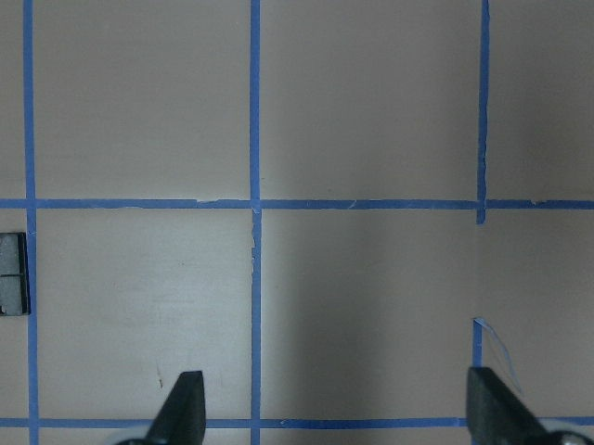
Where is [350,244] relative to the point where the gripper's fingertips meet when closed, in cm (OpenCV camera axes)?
(4.3, -3.6, 30.4)

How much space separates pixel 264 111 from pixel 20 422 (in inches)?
16.92

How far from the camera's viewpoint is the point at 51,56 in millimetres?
454

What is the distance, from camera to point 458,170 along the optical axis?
46.3 centimetres

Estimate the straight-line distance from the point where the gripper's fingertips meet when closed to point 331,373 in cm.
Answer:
32.7

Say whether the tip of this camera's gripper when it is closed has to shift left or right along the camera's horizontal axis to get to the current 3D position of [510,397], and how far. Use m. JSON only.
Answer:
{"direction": "right", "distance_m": 0.048}

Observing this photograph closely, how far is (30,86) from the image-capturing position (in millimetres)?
455

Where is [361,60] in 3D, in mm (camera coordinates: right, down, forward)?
(66, -174, 457)

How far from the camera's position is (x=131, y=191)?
1.510 feet

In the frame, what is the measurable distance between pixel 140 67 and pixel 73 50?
7.3 centimetres

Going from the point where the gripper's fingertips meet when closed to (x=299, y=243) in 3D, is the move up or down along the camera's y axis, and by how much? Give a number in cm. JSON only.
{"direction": "up", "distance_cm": 3.7}

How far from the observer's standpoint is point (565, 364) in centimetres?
47.2

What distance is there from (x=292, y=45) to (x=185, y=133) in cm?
14.8

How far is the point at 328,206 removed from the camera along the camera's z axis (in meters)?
0.46

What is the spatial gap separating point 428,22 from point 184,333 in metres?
0.42

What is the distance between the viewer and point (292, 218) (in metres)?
0.46

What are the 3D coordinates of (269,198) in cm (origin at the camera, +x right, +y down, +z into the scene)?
(-3.2, -2.7, 46.2)

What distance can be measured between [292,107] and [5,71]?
12.11 inches

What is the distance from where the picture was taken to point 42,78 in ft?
1.49

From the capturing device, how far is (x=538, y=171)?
1.521 ft

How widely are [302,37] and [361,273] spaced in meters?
0.26

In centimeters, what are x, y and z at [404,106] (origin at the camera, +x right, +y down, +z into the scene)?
(11.2, -12.6, 46.0)
